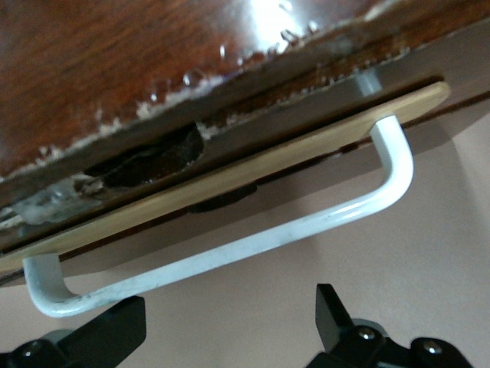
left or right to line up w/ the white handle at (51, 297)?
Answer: Left.
